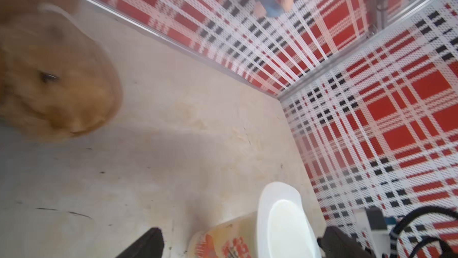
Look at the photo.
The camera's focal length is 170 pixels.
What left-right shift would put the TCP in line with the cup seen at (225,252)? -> 0.8 inches left.
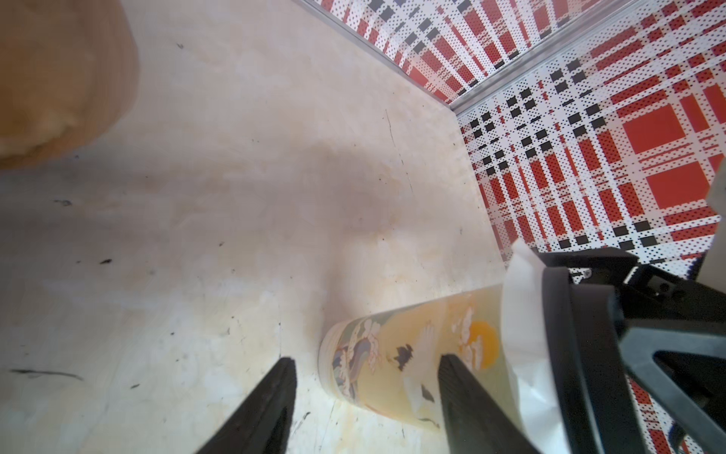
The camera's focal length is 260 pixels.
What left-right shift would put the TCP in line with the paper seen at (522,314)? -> 2.5 inches right.
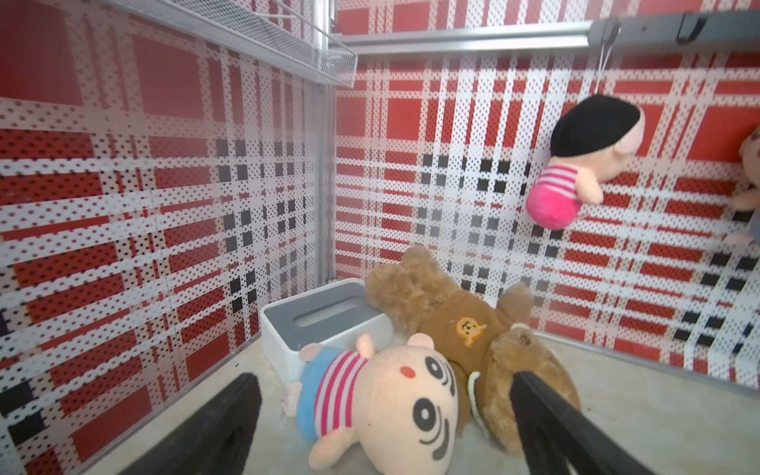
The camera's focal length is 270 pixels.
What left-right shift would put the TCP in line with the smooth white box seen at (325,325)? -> 3.2 inches left.
